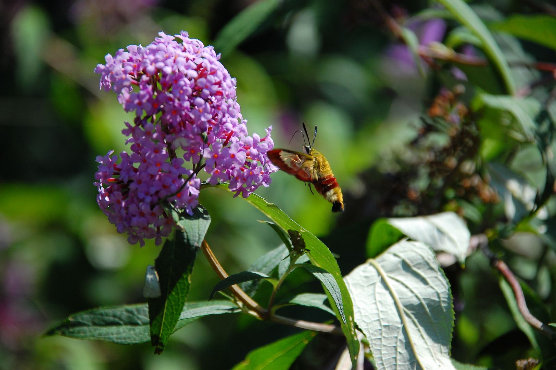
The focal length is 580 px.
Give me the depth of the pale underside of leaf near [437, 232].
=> approximately 0.244 m
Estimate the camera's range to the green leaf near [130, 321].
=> approximately 0.211 m
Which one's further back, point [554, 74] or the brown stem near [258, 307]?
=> point [554, 74]
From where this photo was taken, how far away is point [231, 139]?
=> approximately 0.195 m
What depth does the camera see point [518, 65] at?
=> approximately 0.306 m
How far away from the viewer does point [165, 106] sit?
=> approximately 0.181 m
